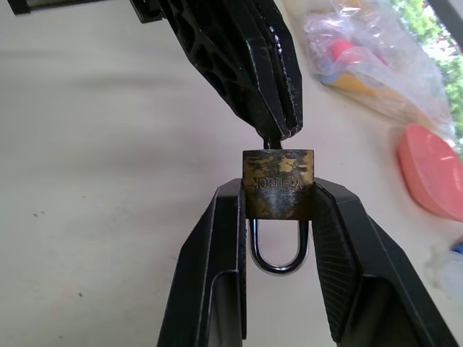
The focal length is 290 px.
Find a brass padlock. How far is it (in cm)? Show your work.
Location: (279, 185)
Opposite edges: (244, 185), (313, 185)
Apparent size = 313 - 244 = 69 px
True size ~ 2.3 cm
Depth = focal length * true size / apparent size = 290 * 2.3 / 69 = 9.7 cm
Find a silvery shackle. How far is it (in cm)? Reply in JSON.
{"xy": [280, 268], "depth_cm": 10.4}
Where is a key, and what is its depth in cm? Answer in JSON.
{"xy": [273, 143], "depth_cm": 10.9}
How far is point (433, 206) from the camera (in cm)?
37.9
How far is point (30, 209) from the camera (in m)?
0.158
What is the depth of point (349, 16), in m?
0.455
